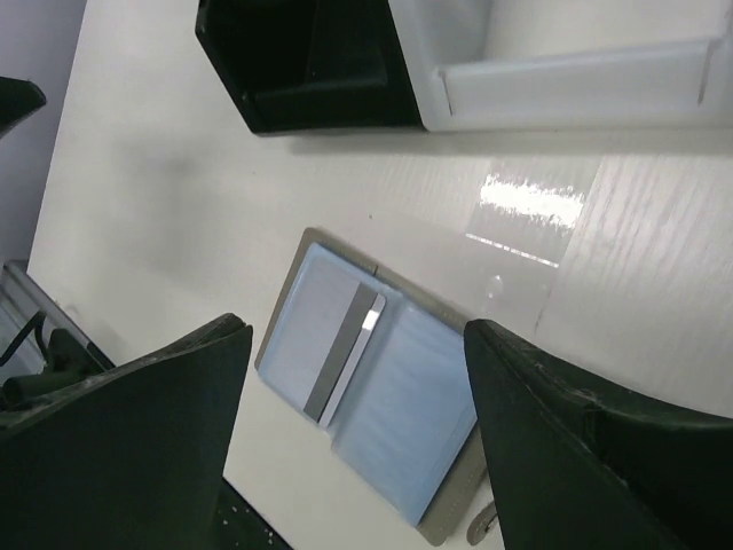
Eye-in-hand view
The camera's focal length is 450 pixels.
Of the spot at pixel x=725, y=238 and the spot at pixel x=465, y=250, the one with the larger depth is the spot at pixel x=465, y=250.
Of the spot at pixel x=269, y=369 and the spot at pixel x=531, y=403, the one with the larger depth is the spot at pixel x=269, y=369.
Of the spot at pixel x=355, y=285 and the spot at pixel x=44, y=112, the one with the larger depth is the spot at pixel x=44, y=112.
The distance separating the spot at pixel x=269, y=369 and the spot at pixel x=725, y=238 is roughly 24.3 centimeters.
In camera coordinates, the spot at pixel x=469, y=236 has a depth of 22.7 centimeters.
The spot at pixel x=465, y=250 and the spot at pixel x=44, y=112 are 61.0 centimeters apart.
